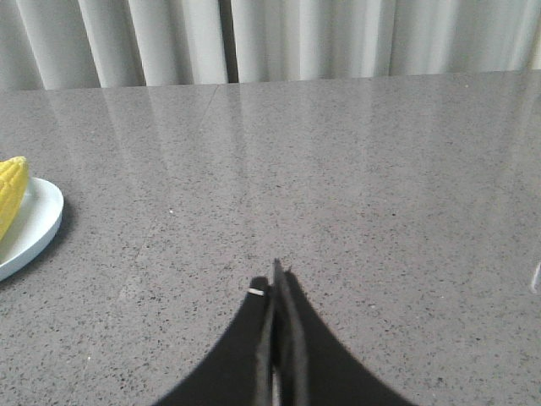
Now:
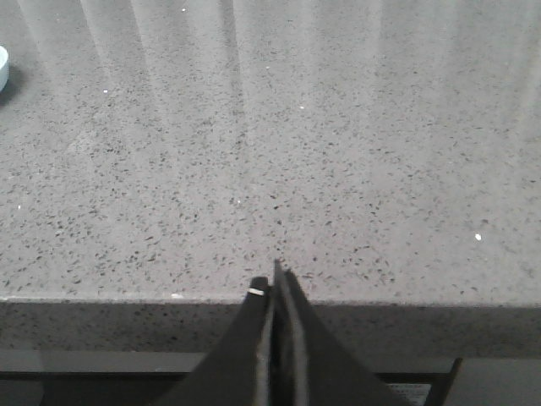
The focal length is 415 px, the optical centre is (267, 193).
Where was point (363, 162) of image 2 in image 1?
[351, 315]
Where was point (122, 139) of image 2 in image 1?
[161, 285]
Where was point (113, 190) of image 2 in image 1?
[159, 342]
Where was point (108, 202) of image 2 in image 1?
[156, 354]
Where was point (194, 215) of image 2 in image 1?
hidden
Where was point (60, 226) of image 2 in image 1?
[122, 378]
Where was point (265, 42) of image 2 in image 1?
[271, 173]
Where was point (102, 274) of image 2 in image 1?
out of view
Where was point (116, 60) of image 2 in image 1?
[148, 192]
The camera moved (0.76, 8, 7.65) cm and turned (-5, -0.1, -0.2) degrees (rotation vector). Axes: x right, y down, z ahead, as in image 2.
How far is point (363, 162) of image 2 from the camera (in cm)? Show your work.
In image 1: (351, 315)
Lens distortion: small
Without the rotation = (351, 315) rotated by (5, 0.1, 0.2) degrees = (350, 277)
Disparity in y = 277 − 162 = 115 px
Pixels from centre = 277 − 193 = 84 px
Depth = (focal length × move down − pixels from centre × move ahead) / disparity = (415 × 8 − 84 × 7.65) / 115 = (3320 − 642.6) / 115 = 2677.4 / 115 = 23.3 cm
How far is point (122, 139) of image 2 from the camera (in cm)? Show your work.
In image 1: (161, 285)
Lens distortion: small
Without the rotation = (161, 285) rotated by (5, 0.1, 0.2) degrees = (163, 247)
Disparity in y = 247 − 139 = 108 px
Pixels from centre = 247 − 193 = 54 px
Depth = (focal length × move down − pixels from centre × move ahead) / disparity = (415 × 8 − 54 × 7.65) / 108 = (3320 − 413.1) / 108 = 2906.9 / 108 = 26.9 cm
